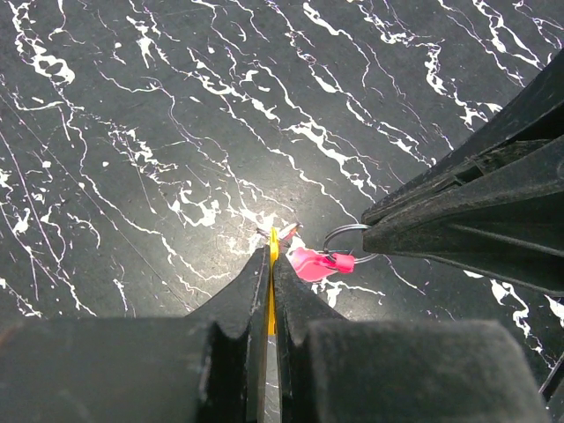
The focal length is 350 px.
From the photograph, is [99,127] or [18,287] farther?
[99,127]

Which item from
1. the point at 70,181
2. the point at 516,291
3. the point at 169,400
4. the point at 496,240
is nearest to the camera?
the point at 169,400

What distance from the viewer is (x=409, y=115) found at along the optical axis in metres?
0.359

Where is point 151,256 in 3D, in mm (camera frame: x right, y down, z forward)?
(-104, 35, 289)

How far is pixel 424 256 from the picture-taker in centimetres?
14.8

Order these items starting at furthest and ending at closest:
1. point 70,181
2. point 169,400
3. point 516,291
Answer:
1. point 516,291
2. point 70,181
3. point 169,400

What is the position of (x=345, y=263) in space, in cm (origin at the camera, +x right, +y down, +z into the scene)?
(3.4, 2.4, 17.1)

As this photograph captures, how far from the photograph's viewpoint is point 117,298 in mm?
277

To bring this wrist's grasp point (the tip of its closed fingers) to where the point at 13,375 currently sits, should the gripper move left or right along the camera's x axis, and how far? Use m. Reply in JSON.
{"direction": "left", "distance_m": 0.022}

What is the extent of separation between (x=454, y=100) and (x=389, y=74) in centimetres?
7.6

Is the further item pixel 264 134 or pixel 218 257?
pixel 264 134

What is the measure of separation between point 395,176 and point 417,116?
76 millimetres

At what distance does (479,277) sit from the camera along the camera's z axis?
0.322m

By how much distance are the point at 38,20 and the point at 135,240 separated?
0.793ft

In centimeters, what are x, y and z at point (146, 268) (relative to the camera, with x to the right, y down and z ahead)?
(-10.7, 4.5, 28.6)

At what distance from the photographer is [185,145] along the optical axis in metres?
0.318

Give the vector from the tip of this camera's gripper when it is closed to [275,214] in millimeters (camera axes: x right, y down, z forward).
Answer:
(2, -18, 163)

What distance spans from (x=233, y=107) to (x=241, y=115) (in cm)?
1.1

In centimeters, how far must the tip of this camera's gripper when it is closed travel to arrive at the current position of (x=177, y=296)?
16.3

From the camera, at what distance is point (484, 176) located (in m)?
0.115

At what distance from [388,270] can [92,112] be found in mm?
307

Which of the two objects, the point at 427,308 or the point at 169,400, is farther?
the point at 427,308

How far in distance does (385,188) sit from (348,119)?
0.259 feet

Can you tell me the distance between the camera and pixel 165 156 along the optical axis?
313mm

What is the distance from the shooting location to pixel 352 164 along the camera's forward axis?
33.6 cm

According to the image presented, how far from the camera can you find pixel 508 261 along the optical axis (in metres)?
0.138

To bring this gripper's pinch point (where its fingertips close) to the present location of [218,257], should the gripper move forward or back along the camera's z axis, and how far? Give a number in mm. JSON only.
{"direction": "forward", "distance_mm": 146}
